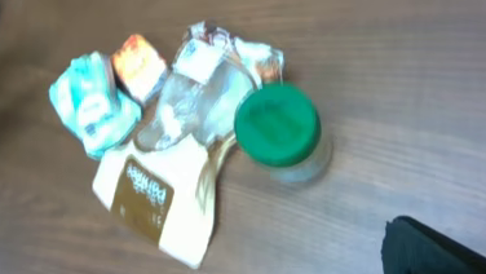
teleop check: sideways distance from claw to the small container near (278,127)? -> Estimate: 7.2 cm right.
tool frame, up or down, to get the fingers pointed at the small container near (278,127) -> Go down.
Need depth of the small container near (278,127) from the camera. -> 32.4 cm or so.
